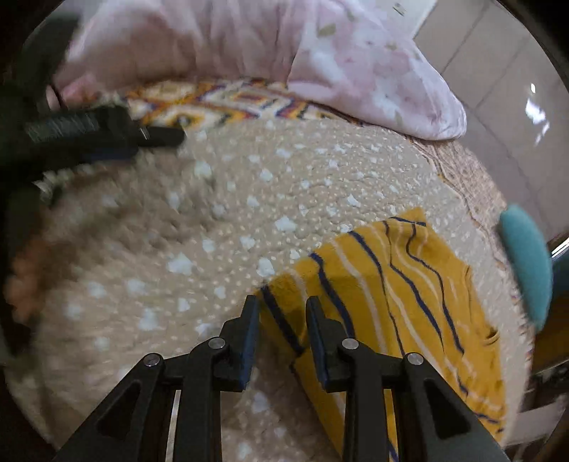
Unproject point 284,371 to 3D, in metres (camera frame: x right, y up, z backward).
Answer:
(0.002, -0.083, -0.126)

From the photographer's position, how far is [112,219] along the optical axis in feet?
0.425

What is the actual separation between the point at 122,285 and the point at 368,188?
0.267 metres

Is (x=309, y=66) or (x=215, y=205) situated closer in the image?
(x=215, y=205)

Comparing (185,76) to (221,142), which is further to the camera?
(185,76)

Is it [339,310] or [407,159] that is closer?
[339,310]

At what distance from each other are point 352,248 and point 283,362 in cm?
9.2

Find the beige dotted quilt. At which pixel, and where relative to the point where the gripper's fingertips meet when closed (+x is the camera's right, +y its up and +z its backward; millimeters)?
(249, 199), offset (-28, 75, -54)

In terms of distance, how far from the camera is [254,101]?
0.287m

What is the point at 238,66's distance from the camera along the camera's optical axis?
310mm

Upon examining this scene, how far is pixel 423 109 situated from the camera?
0.389m

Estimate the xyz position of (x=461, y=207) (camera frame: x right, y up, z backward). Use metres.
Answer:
(0.399, 0.083, -0.356)

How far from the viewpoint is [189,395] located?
0.050m

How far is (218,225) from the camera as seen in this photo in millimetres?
162

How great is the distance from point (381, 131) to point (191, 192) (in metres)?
0.403

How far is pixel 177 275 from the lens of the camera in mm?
132

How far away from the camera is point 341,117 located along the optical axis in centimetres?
35.5

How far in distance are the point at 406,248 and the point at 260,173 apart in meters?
0.160
